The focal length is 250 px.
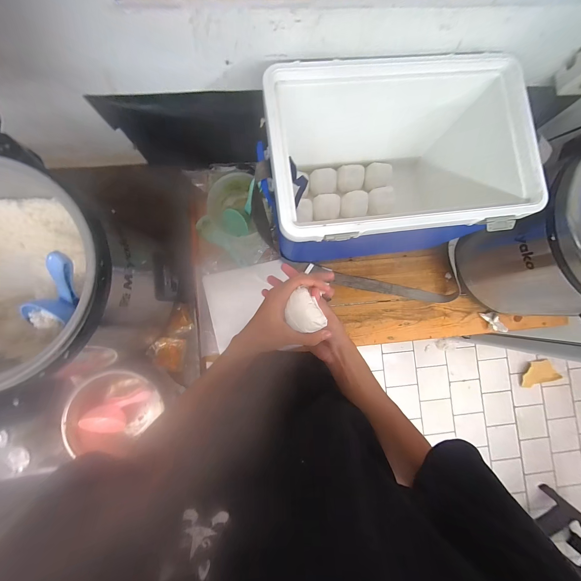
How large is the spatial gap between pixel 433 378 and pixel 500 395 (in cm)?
41.9

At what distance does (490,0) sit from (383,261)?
1.768 feet

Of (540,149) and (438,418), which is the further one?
(438,418)

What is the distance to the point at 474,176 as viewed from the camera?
0.572m

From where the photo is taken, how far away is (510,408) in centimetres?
145.6

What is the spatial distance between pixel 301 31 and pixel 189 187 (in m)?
0.432

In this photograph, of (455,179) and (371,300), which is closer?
(455,179)

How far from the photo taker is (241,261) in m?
0.724

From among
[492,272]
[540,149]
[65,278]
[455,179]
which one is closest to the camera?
[65,278]

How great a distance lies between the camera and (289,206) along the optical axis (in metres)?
0.427

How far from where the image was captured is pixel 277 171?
0.426 meters

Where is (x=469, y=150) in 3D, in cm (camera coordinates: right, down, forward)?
(41.4, -32.5, 57.2)

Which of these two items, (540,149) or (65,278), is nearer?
(65,278)

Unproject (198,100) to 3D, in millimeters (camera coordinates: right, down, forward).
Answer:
(-216, -447, 581)

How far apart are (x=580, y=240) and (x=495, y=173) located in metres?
0.197

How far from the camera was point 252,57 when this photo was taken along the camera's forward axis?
448 millimetres

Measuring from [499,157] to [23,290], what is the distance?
3.351 ft

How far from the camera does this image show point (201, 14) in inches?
14.79

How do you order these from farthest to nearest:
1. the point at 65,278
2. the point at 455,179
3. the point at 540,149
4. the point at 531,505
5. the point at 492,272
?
the point at 531,505 → the point at 492,272 → the point at 455,179 → the point at 540,149 → the point at 65,278

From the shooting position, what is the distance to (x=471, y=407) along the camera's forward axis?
1.450 m

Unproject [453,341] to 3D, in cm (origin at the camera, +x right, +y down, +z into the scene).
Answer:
(94.8, 29.9, 143.6)

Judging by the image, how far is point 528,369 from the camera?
142.9 centimetres

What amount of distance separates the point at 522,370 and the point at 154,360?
6.229ft
